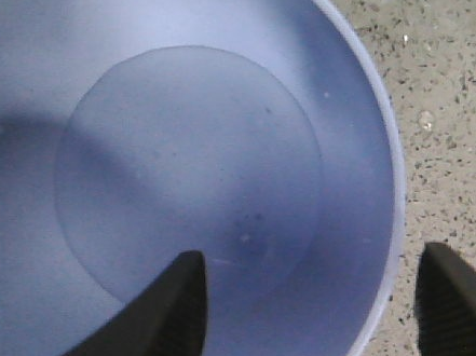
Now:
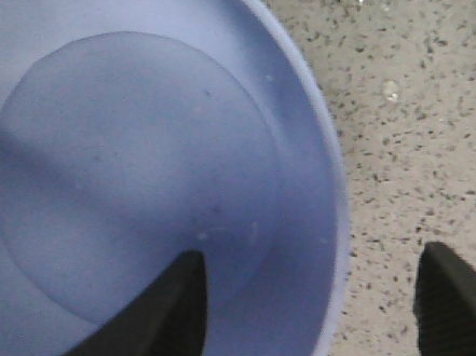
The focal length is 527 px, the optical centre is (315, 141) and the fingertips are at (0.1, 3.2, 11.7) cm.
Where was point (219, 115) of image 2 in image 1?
[274, 129]
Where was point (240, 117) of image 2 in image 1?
[293, 132]
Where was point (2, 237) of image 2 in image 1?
[61, 221]
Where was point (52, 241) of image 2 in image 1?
[105, 228]
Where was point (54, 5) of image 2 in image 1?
[141, 16]
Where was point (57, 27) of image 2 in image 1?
[141, 35]
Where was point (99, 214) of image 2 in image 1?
[152, 207]
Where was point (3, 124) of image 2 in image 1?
[77, 116]
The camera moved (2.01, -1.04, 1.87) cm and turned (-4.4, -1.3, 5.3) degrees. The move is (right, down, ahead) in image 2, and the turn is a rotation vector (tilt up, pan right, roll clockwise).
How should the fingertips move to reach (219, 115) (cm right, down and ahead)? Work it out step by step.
Same point in image 1: (274, 129)
Lens distortion: small
With the camera's turn undone = (274, 129) rotated by (4.4, 1.3, -5.3) degrees = (283, 92)
Parallax in x = 283 - 219 = 64 px
Pixels from centre = 283 - 315 = -32 px
Depth = (focal length × move right - pixels from centre × move ahead) / parallax = (527 × 2.01 - (-32) × 1.87) / 64 = (1059.27 - (-59.84)) / 64 = 1119.11 / 64 = 17.5 cm
Right of the camera = (x - centre x) × depth / focal length = (219 - 315) × 17.5 / 527 = -3.2 cm
Down from the camera = (y - centre y) × depth / focal length = (115 - 141) × 17.5 / 527 = -0.9 cm
From the fingertips = (right, down, depth) - fingertips = (-3.2, -0.9, 17.5) - (0.1, 3.2, 11.7) = (-3.3, -4.1, 5.8) cm
Between the fingers? no
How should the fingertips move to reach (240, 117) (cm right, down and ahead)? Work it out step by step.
Same point in image 1: (293, 132)
Lens distortion: small
With the camera's turn undone = (293, 132) rotated by (4.4, 1.3, -5.3) degrees = (302, 93)
Parallax in x = 302 - 240 = 62 px
Pixels from centre = 302 - 315 = -13 px
Depth = (focal length × move right - pixels from centre × move ahead) / parallax = (527 × 2.01 - (-13) × 1.87) / 62 = (1059.27 - (-24.31)) / 62 = 1083.58 / 62 = 17.5 cm
Right of the camera = (x - centre x) × depth / focal length = (240 - 315) × 17.5 / 527 = -2.5 cm
Down from the camera = (y - centre y) × depth / focal length = (117 - 141) × 17.5 / 527 = -0.8 cm
From the fingertips = (right, down, depth) - fingertips = (-2.5, -0.8, 17.5) - (0.1, 3.2, 11.7) = (-2.6, -4.0, 5.8) cm
Between the fingers? no
